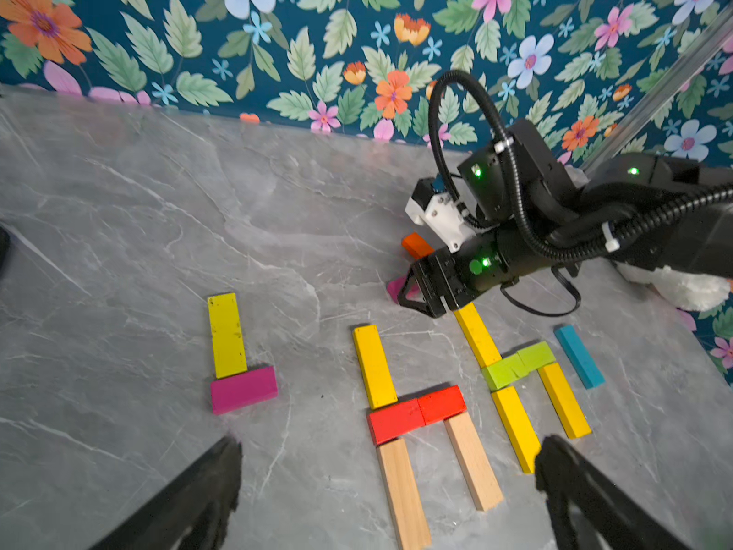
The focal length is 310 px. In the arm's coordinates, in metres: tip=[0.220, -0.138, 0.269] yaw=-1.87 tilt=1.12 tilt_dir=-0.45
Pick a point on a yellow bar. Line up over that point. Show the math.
Yellow bar: at (574, 422)
Going straight down, the gripper lands at: (314, 495)
Gap right in the picture ~ 0.324 m
Gap up in the picture ~ 0.078 m
Picture right, in the arm's axes = (cos(yaw), sin(yaw)) = (cos(-1.87), sin(-1.87)) = (-0.295, -0.956)
Picture up, in the arm's axes = (-sin(yaw), cos(yaw)) = (0.956, -0.295)
Move = gap right * picture right + gap up * picture up = 0.324 * (-0.295, -0.956) + 0.078 * (0.956, -0.295) = (-0.021, -0.333) m
Goal = tip + move = (0.220, -0.138) + (-0.021, -0.333) = (0.199, -0.471) m
Distance to move = sqrt((-0.021)**2 + (-0.333)**2) = 0.334 m
Already lined up (within 0.02 m)? 0.334 >= 0.02, so no
